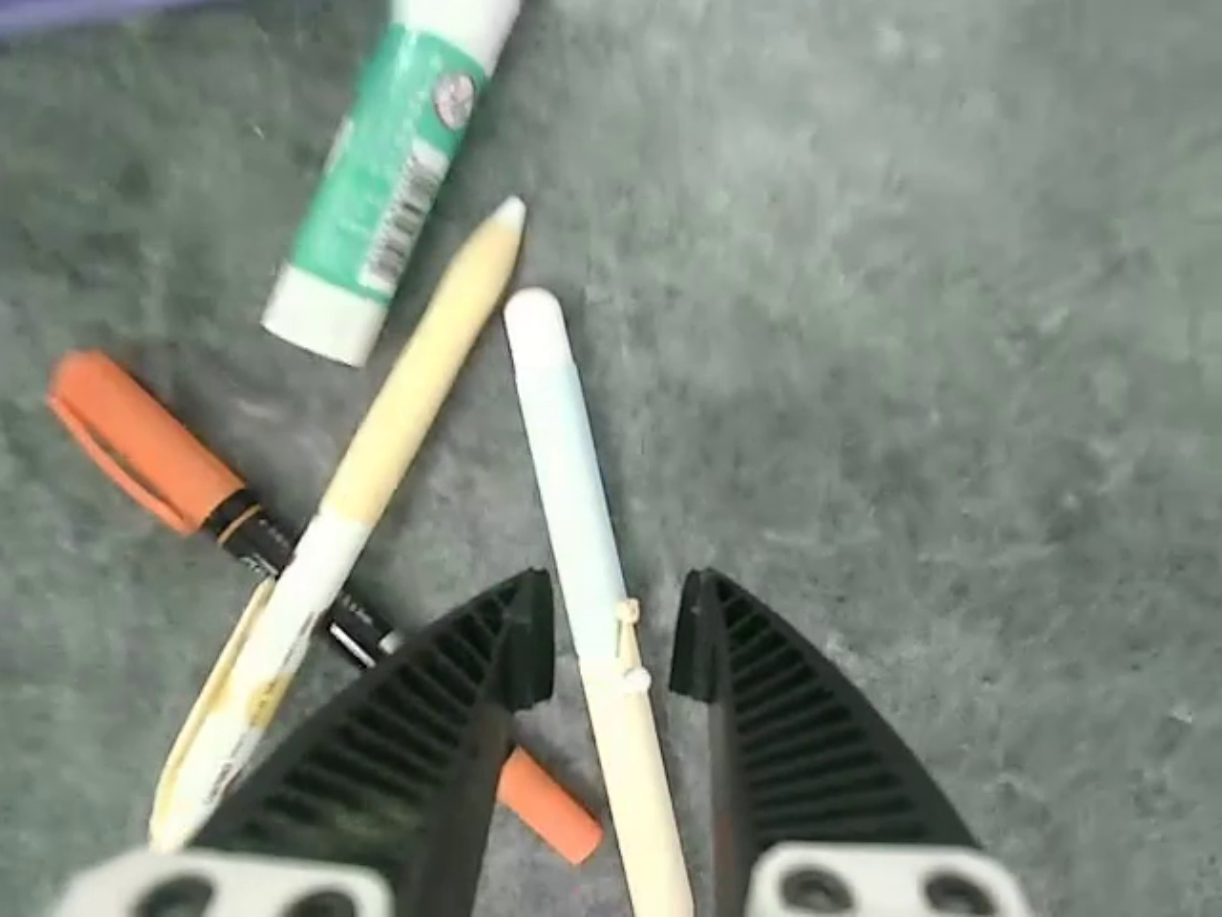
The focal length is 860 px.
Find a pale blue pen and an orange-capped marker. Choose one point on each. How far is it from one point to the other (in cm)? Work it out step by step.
Pale blue pen: pixel (573, 497), depth ≈ 16.1 cm
Orange-capped marker: pixel (144, 442), depth ≈ 16.1 cm
Offset across the image ≈ 8.1 cm
Depth offset = 16.1 - 16.1 = 0.0 cm
Distance = sqrt(offset across the image^2 + depth offset^2) = sqrt(8.1^2 + 0.0^2) = 8.1 cm
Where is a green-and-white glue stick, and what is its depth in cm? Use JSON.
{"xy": [390, 180], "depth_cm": 15.1}
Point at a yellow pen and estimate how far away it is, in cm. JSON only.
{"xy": [390, 449], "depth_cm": 15.8}
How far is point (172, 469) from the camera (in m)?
0.161
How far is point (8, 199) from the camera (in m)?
0.170
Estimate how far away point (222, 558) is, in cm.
17.2
